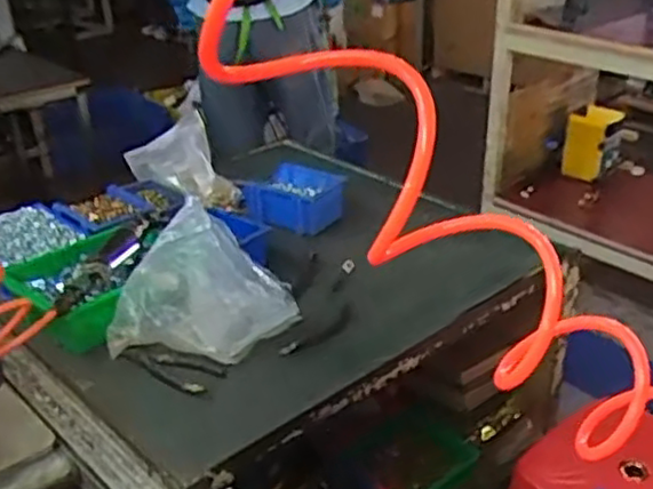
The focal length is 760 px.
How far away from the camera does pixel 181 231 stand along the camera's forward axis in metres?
0.993

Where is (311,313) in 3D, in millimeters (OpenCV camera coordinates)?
(-21, 101, 1109)

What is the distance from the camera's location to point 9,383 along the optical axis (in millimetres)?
981

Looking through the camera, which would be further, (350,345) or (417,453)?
(417,453)

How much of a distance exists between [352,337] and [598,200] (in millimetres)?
1427

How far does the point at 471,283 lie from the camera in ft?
3.833

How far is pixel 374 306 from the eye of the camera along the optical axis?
112.9cm

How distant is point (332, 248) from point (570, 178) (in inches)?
53.11

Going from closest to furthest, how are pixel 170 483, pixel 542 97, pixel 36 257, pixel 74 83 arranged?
pixel 170 483 → pixel 36 257 → pixel 74 83 → pixel 542 97

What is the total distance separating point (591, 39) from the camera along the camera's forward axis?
2.031 metres

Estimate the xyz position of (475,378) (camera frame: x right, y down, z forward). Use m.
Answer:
(0.272, 0.246, 1.364)

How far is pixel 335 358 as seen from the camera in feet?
3.418

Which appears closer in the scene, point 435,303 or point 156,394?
point 156,394

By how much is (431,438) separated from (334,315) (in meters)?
0.381

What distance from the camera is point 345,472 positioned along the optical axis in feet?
4.180

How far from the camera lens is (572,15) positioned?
2.106 meters

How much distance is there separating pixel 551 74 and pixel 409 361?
63.38 inches

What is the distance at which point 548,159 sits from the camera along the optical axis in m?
2.521

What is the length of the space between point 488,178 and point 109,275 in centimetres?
137.3

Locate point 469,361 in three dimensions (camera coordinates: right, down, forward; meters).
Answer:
(0.257, 0.211, 1.343)

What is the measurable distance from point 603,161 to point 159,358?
1798mm

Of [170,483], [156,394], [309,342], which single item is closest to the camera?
[170,483]
